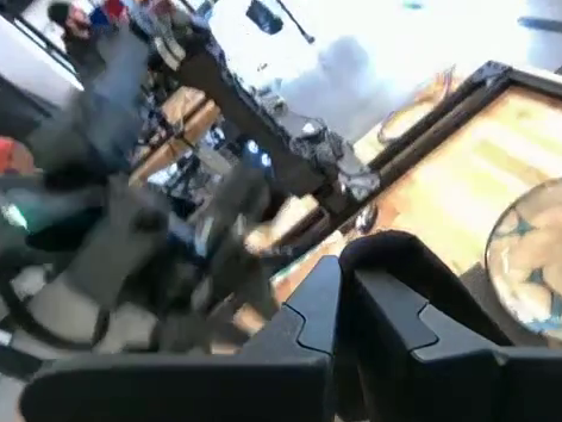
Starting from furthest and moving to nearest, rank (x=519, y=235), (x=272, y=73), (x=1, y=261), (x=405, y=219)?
(x=272, y=73) → (x=405, y=219) → (x=519, y=235) → (x=1, y=261)

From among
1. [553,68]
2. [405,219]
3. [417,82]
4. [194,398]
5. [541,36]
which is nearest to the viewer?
[194,398]

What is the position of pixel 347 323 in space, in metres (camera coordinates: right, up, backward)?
(0.016, -0.028, -0.094)

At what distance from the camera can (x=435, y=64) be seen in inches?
88.18

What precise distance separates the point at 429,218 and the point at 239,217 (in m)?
0.399

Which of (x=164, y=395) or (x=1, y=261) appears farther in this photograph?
(x=1, y=261)

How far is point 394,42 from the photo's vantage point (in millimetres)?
2769

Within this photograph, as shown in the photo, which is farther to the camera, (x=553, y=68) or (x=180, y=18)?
(x=553, y=68)

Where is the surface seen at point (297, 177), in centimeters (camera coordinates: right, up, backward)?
(2.8, 5.7, -65.1)

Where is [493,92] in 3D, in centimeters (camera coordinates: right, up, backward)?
(36.5, 20.4, -63.3)

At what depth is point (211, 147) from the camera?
7.221 ft

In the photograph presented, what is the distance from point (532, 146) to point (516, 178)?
60 millimetres

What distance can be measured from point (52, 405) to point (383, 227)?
63.0 centimetres

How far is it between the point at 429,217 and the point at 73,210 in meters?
0.481

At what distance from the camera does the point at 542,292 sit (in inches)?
15.74

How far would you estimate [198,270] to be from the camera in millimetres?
274

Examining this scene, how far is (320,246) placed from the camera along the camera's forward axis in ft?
2.324

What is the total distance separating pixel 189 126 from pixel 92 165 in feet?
6.137

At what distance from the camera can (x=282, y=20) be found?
4.219 m

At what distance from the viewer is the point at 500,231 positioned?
1.525ft

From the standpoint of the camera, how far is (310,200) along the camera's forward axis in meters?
0.803

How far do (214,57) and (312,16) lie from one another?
163.14 inches

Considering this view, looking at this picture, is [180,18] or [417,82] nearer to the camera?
[180,18]
